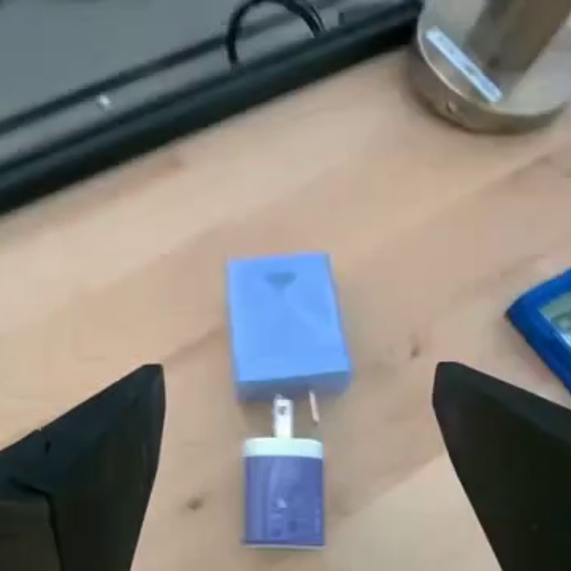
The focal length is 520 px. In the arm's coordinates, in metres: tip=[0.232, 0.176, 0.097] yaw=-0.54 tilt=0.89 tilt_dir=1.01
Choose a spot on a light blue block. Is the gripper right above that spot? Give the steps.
Light blue block: at (289, 349)
Spot straight below the gripper: (275, 465)
Gap right in the picture ≈ 0.006 m
Gap up in the picture ≈ 0.044 m
Picture right, in the arm's axes = (cos(yaw), sin(yaw)) = (cos(-0.54), sin(-0.54)) = (0.858, -0.514)
Picture up, in the arm's axes = (-sin(yaw), cos(yaw)) = (0.514, 0.858)
Move = gap right × picture right + gap up × picture up = 0.006 × (0.858, -0.514) + 0.044 × (0.514, 0.858) = (0.028, 0.035) m
New position = tip + move = (0.232, 0.176) + (0.028, 0.035) = (0.260, 0.211) m
Distance to move = √(0.028² + 0.035²) = 0.045 m
Lined up (within 0.02 m)? 0.045 ≥ 0.02, so no
